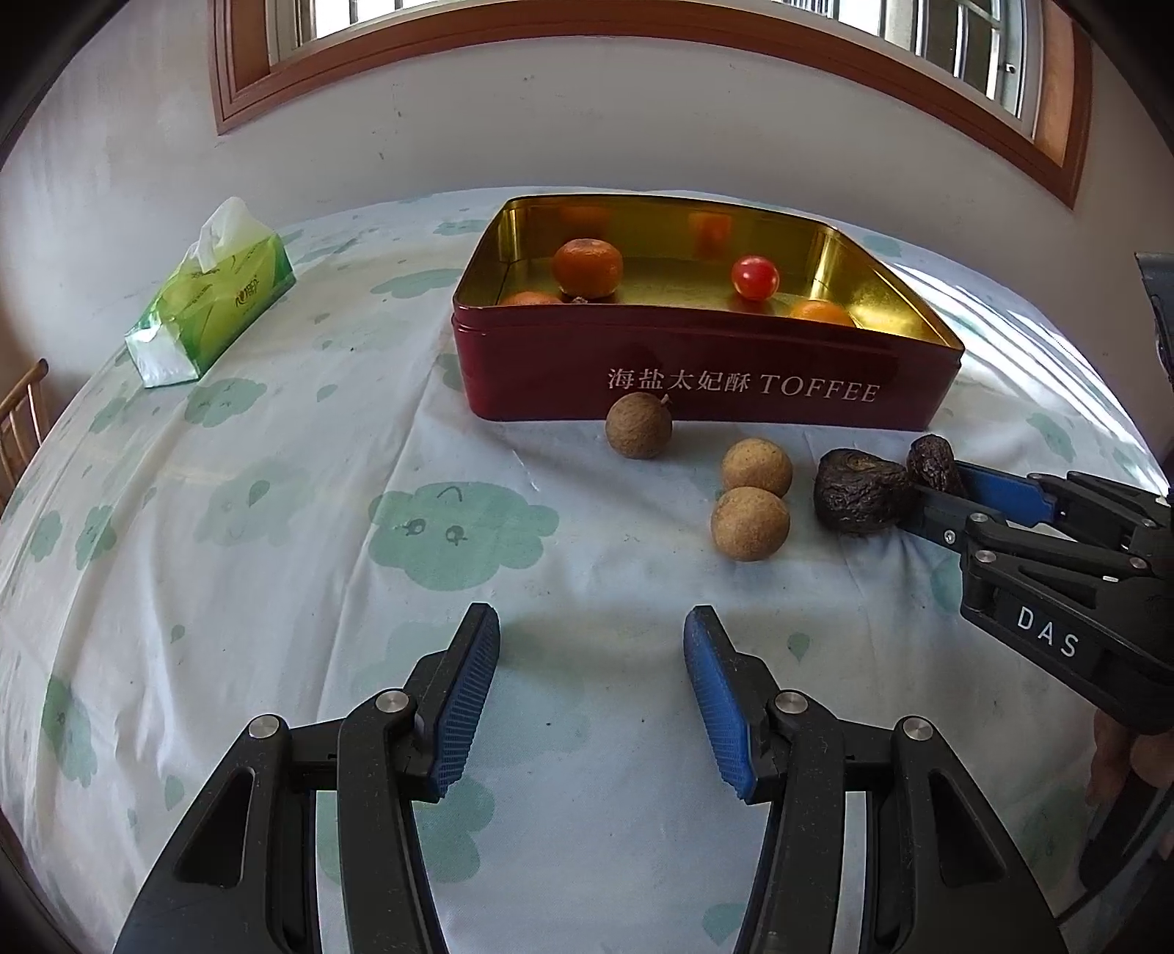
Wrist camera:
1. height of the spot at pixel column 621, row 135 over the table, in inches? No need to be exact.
2 in
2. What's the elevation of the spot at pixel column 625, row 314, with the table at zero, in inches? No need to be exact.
2 in
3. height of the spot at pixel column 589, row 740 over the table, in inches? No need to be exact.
0 in
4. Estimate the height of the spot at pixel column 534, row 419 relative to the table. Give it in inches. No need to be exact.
0 in
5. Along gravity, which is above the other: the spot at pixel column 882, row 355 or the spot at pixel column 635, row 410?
The spot at pixel column 882, row 355
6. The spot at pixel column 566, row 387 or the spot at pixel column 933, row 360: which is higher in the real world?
The spot at pixel column 933, row 360
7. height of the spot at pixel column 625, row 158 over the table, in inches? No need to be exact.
1 in
